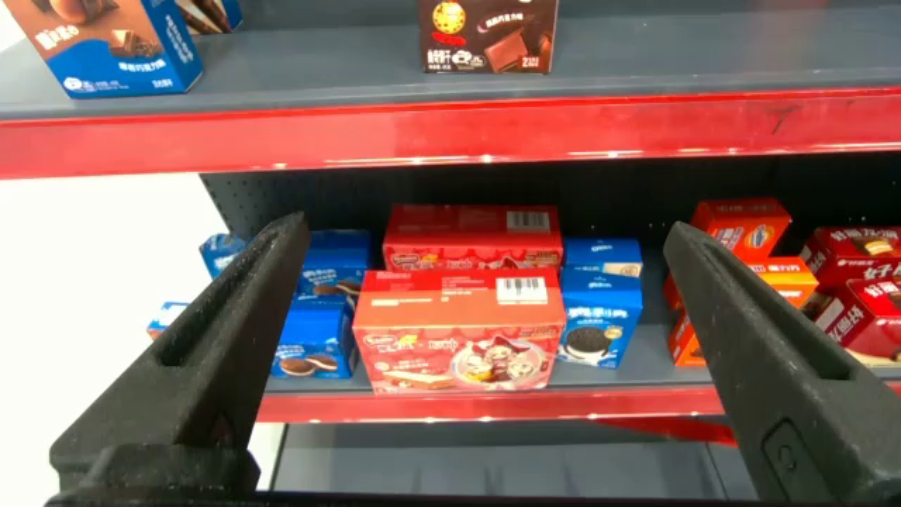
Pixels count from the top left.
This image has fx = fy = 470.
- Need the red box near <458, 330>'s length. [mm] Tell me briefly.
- It's 219 mm long.
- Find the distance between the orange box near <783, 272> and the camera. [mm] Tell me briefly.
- I'd say 488 mm.
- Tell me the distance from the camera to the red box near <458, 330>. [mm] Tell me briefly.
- It's 489 mm away.
